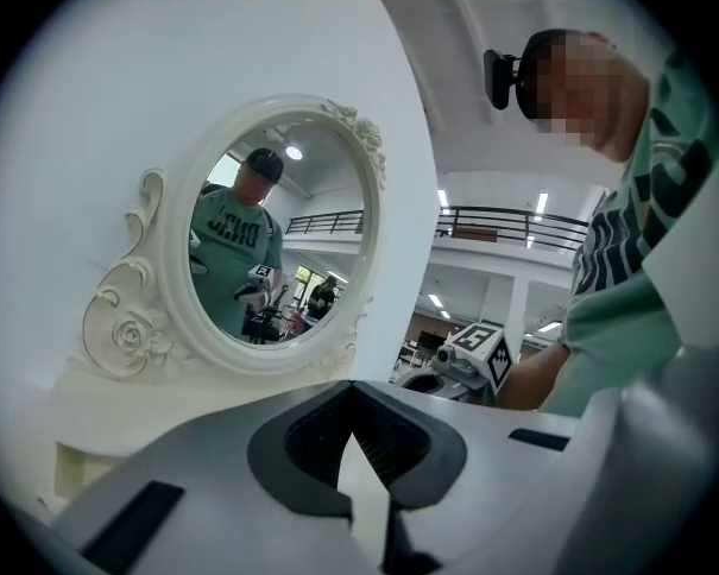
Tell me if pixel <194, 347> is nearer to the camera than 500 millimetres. yes
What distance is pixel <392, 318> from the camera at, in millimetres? 811
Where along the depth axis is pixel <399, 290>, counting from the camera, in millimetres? 810
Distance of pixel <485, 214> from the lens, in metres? 3.169
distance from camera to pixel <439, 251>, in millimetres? 3142
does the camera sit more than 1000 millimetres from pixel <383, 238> no
